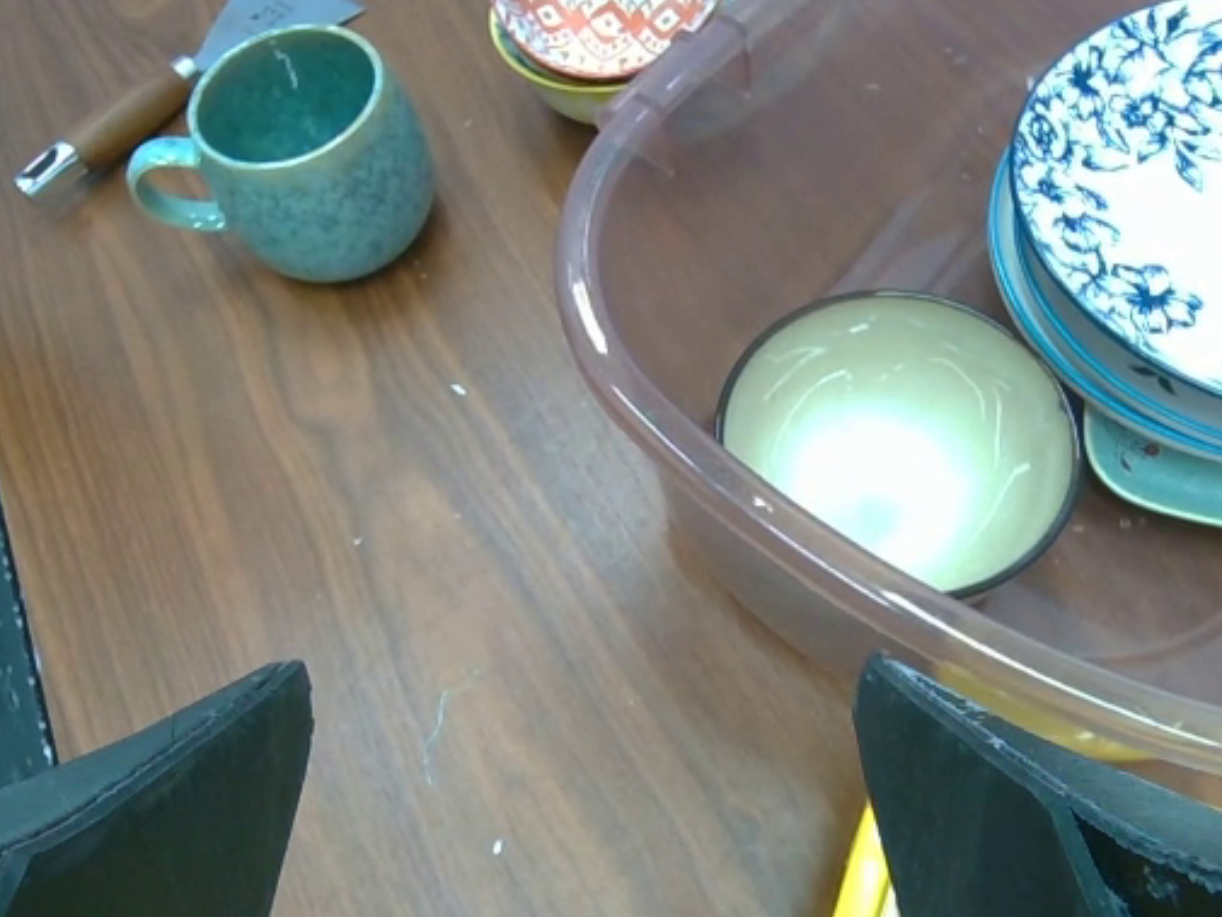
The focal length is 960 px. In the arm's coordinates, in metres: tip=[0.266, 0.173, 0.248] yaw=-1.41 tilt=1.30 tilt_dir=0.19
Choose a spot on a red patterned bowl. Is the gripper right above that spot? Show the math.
Red patterned bowl: at (594, 25)
Spot straight below the gripper: (652, 866)
Gap right in the picture ≈ -0.016 m
Gap up in the picture ≈ 0.403 m
Picture right, in the arm's axes = (cos(yaw), sin(yaw)) = (cos(-1.41), sin(-1.41)) = (0.160, -0.987)
Picture up, in the arm's axes = (-sin(yaw), cos(yaw)) = (0.987, 0.160)
Move = gap right × picture right + gap up × picture up = -0.016 × (0.160, -0.987) + 0.403 × (0.987, 0.160) = (0.395, 0.080) m
New position = tip + move = (0.266, 0.173) + (0.395, 0.080) = (0.661, 0.253) m
Length of the move = √(0.395² + 0.080²) = 0.403 m
Lined up (within 0.02 m)? 0.403 ≥ 0.02, so no
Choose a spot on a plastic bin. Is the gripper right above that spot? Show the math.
Plastic bin: at (1215, 649)
Spot straight below the gripper: (652, 866)
Gap right in the picture ≈ 0.221 m
Gap up in the picture ≈ 0.076 m
Picture right, in the arm's axes = (cos(yaw), sin(yaw)) = (cos(-1.41), sin(-1.41)) = (0.160, -0.987)
Picture up, in the arm's axes = (-sin(yaw), cos(yaw)) = (0.987, 0.160)
Move = gap right × picture right + gap up × picture up = 0.221 × (0.160, -0.987) + 0.076 × (0.987, 0.160) = (0.110, -0.206) m
New position = tip + move = (0.266, 0.173) + (0.110, -0.206) = (0.376, -0.033) m
Length of the move = √(0.110² + (-0.206)²) = 0.234 m
Lined up (within 0.02 m)? 0.234 ≥ 0.02, so no
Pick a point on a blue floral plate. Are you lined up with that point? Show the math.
Blue floral plate: at (1179, 141)
Spot straight below the gripper: (652, 866)
Gap right in the picture ≈ 0.222 m
Gap up in the picture ≈ 0.264 m
Picture right, in the arm's axes = (cos(yaw), sin(yaw)) = (cos(-1.41), sin(-1.41)) = (0.160, -0.987)
Picture up, in the arm's axes = (-sin(yaw), cos(yaw)) = (0.987, 0.160)
Move = gap right × picture right + gap up × picture up = 0.222 × (0.160, -0.987) + 0.264 × (0.987, 0.160) = (0.296, -0.177) m
New position = tip + move = (0.266, 0.173) + (0.296, -0.177) = (0.562, -0.004) m
Length of the move = √(0.296² + (-0.177)²) = 0.345 m
Lined up (within 0.02 m)? 0.345 ≥ 0.02, so no
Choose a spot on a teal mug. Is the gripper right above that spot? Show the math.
Teal mug: at (335, 211)
Spot straight below the gripper: (652, 866)
Gap right in the picture ≈ -0.134 m
Gap up in the picture ≈ 0.280 m
Picture right, in the arm's axes = (cos(yaw), sin(yaw)) = (cos(-1.41), sin(-1.41)) = (0.160, -0.987)
Picture up, in the arm's axes = (-sin(yaw), cos(yaw)) = (0.987, 0.160)
Move = gap right × picture right + gap up × picture up = -0.134 × (0.160, -0.987) + 0.280 × (0.987, 0.160) = (0.255, 0.177) m
New position = tip + move = (0.266, 0.173) + (0.255, 0.177) = (0.521, 0.350) m
Length of the move = √(0.255² + 0.177²) = 0.310 m
Lined up (within 0.02 m)? 0.310 ≥ 0.02, so no
